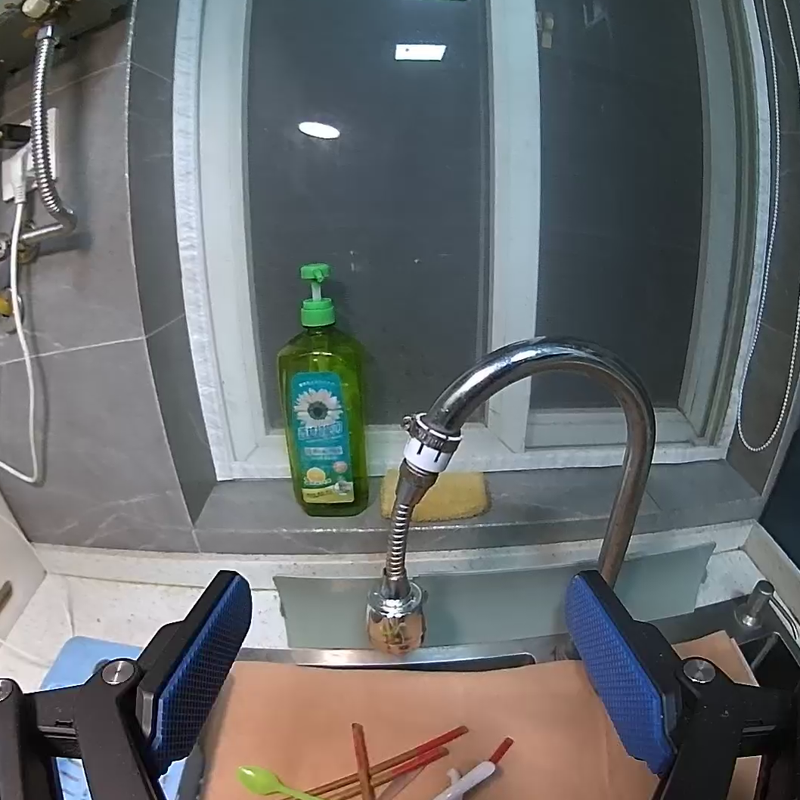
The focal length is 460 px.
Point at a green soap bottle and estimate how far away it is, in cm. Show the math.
Position in the image: (318, 361)
Opposite edges: (279, 392), (362, 388)
Size in pixels = √((362 − 279)² + (392 − 388)²) = 83 px
True size ≈ 8.7 cm
Depth = focal length × true size ÷ size in pixels = 460 × 8.7 ÷ 83 = 48.2 cm
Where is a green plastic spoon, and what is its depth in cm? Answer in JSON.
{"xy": [259, 781], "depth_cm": 29.9}
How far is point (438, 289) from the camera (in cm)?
53.5
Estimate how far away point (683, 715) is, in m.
0.061
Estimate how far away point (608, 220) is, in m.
0.506
